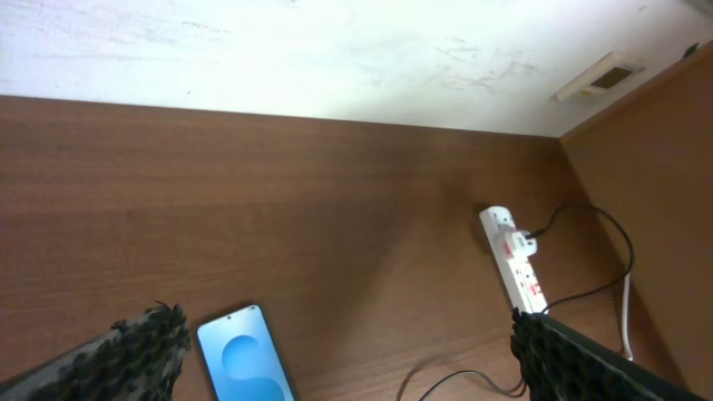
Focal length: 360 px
Query: to reach the phone the gripper should move how much each direction in its frame
A. 11.7 centimeters to the right / 27.4 centimeters down / 19.6 centimeters forward B. 11.7 centimeters to the left / 27.4 centimeters up / 19.6 centimeters forward C. 11.7 centimeters to the left / 27.4 centimeters down / 19.6 centimeters forward D. 11.7 centimeters to the right / 27.4 centimeters up / 19.6 centimeters forward
Result: C.
